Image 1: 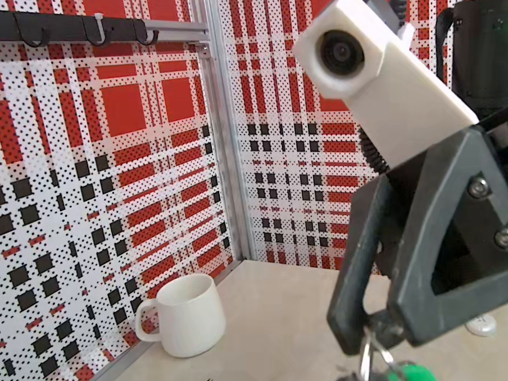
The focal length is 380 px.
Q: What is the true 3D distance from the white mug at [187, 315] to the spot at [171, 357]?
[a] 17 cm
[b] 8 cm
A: b
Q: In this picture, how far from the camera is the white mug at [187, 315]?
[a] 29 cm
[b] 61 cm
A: b
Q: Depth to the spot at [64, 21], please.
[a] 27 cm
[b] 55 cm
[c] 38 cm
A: b
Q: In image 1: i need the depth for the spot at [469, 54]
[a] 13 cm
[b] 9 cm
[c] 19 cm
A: c
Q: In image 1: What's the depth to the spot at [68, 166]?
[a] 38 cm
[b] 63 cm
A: b
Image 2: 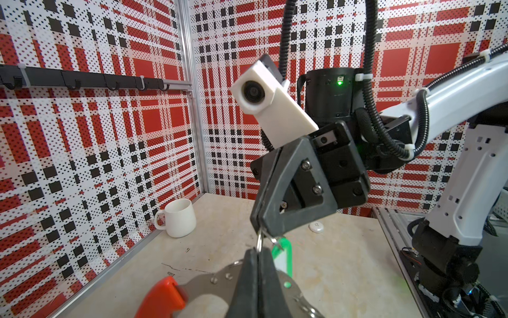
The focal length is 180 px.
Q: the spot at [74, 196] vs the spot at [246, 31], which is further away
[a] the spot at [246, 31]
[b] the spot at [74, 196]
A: a
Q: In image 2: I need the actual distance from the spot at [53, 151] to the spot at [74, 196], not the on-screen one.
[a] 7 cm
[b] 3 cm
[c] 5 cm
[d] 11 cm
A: d
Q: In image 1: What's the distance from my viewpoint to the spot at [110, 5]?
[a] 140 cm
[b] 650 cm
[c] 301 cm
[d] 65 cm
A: d
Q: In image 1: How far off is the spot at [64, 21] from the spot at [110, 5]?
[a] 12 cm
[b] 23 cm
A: a
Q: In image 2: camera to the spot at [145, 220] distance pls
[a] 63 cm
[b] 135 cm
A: a
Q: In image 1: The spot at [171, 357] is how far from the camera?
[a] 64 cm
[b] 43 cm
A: a
